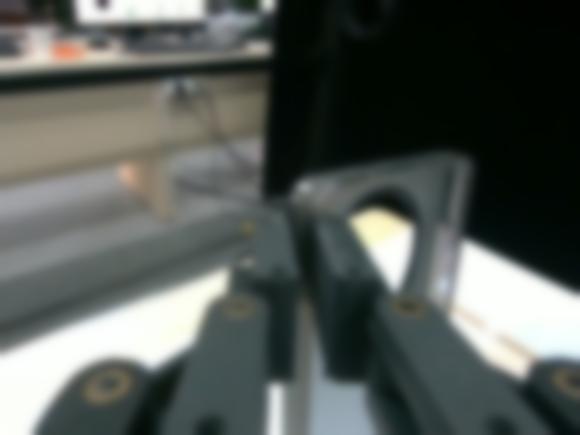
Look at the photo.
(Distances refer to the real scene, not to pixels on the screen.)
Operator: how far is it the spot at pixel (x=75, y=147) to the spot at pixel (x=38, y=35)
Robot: About 40 centimetres.
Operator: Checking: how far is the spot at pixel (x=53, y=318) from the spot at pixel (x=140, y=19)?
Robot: About 131 centimetres.
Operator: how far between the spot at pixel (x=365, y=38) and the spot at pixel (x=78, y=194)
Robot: About 162 centimetres.
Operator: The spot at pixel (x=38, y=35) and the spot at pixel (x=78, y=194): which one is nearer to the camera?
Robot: The spot at pixel (x=38, y=35).
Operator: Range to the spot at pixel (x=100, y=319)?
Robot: About 46 centimetres.
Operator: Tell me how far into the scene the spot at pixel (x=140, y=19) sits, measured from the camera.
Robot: About 171 centimetres.
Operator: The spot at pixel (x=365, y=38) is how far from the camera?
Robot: About 130 centimetres.
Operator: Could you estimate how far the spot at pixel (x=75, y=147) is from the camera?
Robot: About 146 centimetres.
